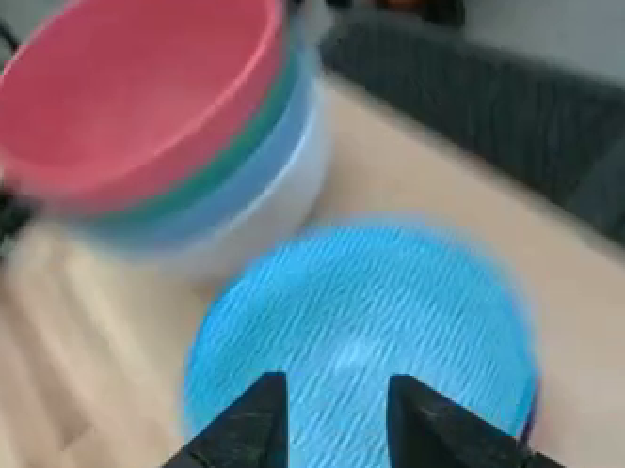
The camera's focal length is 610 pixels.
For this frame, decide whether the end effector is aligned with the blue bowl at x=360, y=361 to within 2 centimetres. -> no
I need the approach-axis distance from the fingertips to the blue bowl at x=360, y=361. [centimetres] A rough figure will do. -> 10 centimetres
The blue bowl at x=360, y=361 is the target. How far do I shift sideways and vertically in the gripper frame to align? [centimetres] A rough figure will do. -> 2 centimetres to the right, then 4 centimetres down
